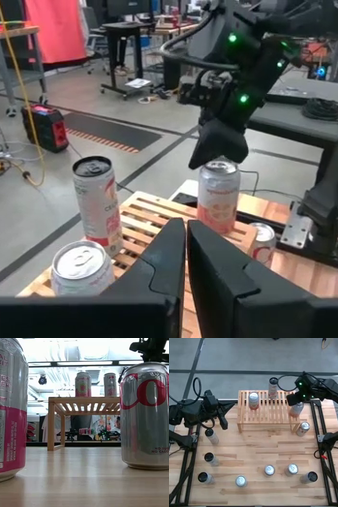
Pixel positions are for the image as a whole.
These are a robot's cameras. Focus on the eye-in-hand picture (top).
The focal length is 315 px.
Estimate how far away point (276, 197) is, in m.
2.413
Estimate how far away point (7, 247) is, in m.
1.987
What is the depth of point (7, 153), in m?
3.119
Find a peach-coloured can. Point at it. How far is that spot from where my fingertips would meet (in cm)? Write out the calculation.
Where the fingertips would meet: at (186, 232), depth ≈ 11.0 cm
Peach-coloured can: at (217, 197), depth ≈ 48.0 cm
Forward = object depth − fingertip depth = 48.0 − 11.0 = 37.0 cm
Right of the fingertips ≈ 8.2 cm
Down from the fingertips ≈ 1.1 cm
Straight-line distance = √(forward² + right² + down²) = √(37.0² + 8.2² + 1.1²) = 37.9 cm
